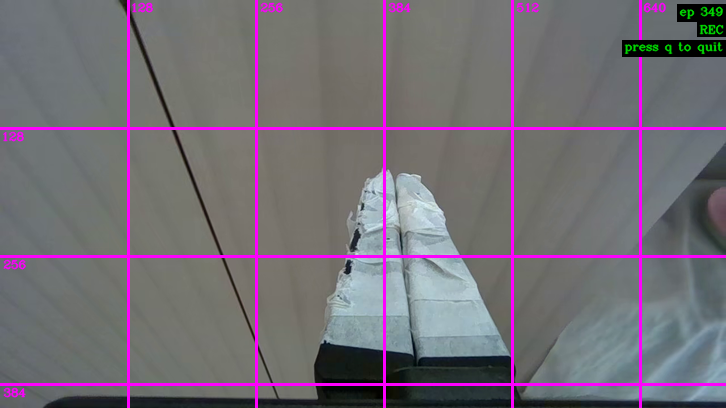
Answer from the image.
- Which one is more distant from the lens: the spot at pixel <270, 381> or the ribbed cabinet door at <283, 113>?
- the spot at pixel <270, 381>
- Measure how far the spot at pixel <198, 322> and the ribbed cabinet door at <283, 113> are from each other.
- ~33.0 centimetres
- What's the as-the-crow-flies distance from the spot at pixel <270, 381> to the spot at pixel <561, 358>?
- ~47.6 centimetres
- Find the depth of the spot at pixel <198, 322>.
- ~46.4 centimetres
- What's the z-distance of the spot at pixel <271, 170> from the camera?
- ~29.8 centimetres
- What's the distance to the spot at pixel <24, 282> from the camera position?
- ~39.8 centimetres
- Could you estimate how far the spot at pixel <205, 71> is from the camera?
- ~24.0 centimetres
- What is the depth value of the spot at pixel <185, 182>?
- ~30.6 centimetres
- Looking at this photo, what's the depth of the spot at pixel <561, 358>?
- ~59.6 centimetres
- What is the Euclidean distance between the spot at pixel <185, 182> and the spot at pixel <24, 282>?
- ~26.3 centimetres
